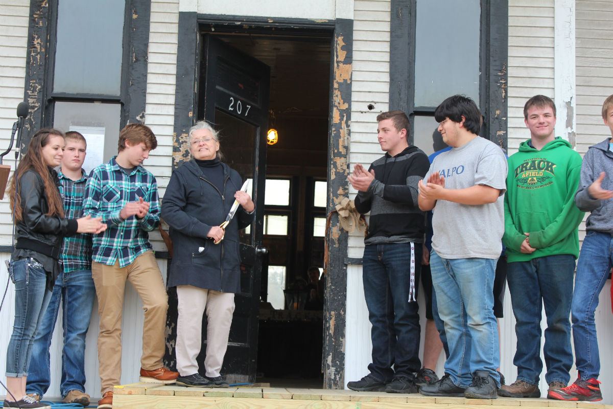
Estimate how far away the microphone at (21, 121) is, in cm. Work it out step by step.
Edge pixels: (24, 101), (16, 159)
Actual size across the view ≈ 37.1 cm
Apparent size = √((24 - 16)² + (159 - 101)²) = 59 px
Focal length ≈ 660 px
Depth = focal length · actual size / apparent size = 660 · 37.1 / 59 = 415.0 cm
